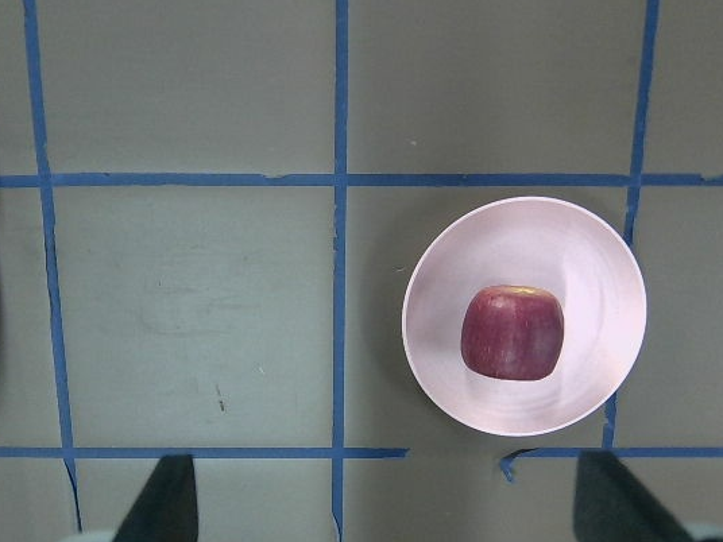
vertical offset, wrist-cam image, gripper line to the bowl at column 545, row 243

Up by 0.024 metres

Figure out the distance from the fingertips to the apple.

Approximately 0.318 metres

How far should the end effector advance along its axis to be level with the bowl?

Approximately 0.362 metres

State whether the bowl appears left or right of the gripper.

Right

